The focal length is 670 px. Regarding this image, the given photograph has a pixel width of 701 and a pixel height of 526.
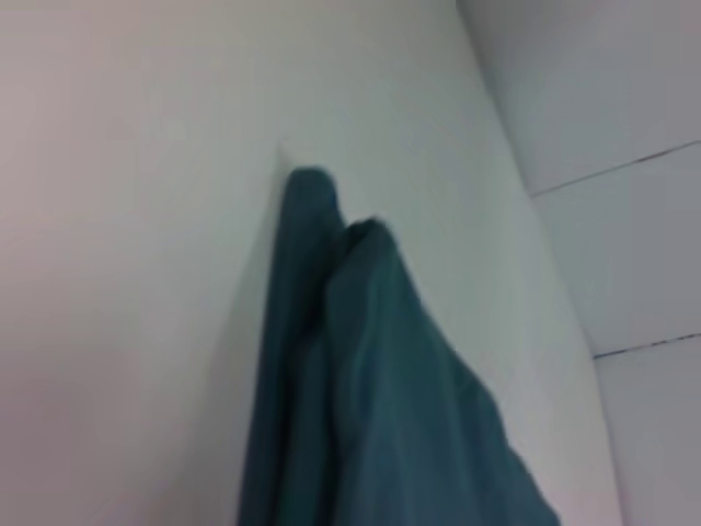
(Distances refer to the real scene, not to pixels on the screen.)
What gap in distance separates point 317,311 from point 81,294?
0.105m

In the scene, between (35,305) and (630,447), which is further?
(630,447)

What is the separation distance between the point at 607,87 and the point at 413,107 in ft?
1.615

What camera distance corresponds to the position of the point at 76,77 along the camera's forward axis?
182 millimetres

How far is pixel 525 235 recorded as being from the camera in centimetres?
87.9

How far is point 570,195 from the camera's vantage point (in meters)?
1.007

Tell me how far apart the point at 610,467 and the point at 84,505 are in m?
1.025

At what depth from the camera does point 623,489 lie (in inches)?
40.76

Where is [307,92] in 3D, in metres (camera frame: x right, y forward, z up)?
(-0.018, 0.330, 0.086)

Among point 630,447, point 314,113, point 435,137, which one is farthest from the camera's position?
point 630,447

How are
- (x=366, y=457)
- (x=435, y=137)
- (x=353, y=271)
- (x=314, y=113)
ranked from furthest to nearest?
(x=435, y=137), (x=314, y=113), (x=353, y=271), (x=366, y=457)

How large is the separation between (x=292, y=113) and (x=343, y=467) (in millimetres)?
173

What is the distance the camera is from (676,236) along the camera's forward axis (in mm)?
1024

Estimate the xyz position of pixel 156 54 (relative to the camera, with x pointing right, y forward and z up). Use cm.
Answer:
(-6.1, 22.0, 7.0)

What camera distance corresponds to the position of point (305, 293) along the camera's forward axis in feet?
0.837

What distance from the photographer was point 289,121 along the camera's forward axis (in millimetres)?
302

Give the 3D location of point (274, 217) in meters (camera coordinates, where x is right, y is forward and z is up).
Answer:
(-0.027, 0.264, 0.020)

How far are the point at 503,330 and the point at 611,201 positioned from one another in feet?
1.636

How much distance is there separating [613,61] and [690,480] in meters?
0.615

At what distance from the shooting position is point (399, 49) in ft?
1.735

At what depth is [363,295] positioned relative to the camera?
0.797 ft

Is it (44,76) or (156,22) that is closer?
(44,76)

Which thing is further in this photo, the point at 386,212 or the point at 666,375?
the point at 666,375
